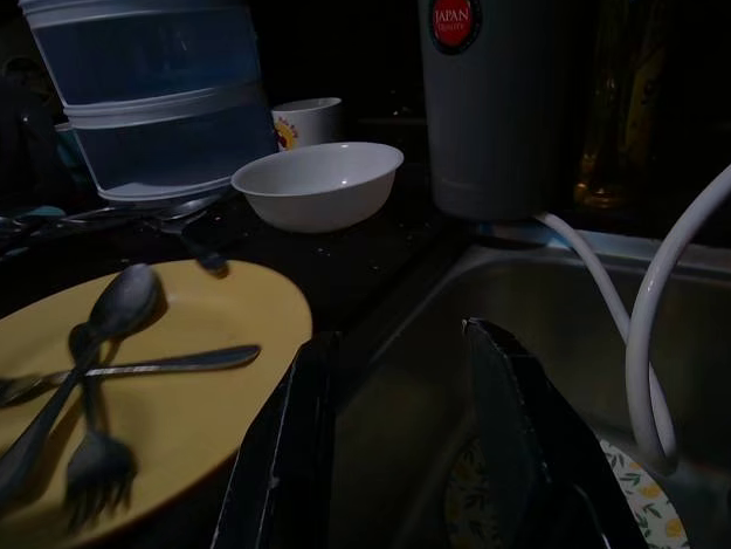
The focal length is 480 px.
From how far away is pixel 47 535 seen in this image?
0.158 metres

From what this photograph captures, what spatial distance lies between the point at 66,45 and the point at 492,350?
0.554 m

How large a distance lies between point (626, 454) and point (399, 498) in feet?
0.674

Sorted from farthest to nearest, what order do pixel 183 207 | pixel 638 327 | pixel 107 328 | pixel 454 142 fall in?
pixel 183 207, pixel 454 142, pixel 107 328, pixel 638 327

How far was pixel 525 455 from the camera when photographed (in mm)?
71

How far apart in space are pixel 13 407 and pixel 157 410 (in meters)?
0.082

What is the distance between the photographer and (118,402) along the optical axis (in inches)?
9.13

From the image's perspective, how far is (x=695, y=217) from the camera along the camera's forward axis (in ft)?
0.765

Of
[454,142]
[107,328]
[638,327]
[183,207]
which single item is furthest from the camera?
[183,207]

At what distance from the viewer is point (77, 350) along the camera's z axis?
0.882 feet

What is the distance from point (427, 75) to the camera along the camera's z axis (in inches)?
14.84

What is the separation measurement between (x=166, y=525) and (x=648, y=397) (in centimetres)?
22.0

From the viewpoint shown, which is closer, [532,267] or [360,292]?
[360,292]

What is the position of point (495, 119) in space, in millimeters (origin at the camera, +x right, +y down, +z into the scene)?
(99, -119, 354)

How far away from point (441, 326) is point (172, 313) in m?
0.198

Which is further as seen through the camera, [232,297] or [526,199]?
[526,199]

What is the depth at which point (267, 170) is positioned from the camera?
0.462 meters

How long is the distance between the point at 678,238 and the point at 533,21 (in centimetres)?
18.2

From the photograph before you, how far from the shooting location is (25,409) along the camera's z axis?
0.238 m

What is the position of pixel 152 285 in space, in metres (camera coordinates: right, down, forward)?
(-0.143, 0.007, 0.311)

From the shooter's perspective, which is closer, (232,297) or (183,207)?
(232,297)

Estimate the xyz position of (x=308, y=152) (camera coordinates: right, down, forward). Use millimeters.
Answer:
(-60, -127, 482)

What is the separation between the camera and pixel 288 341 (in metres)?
0.239
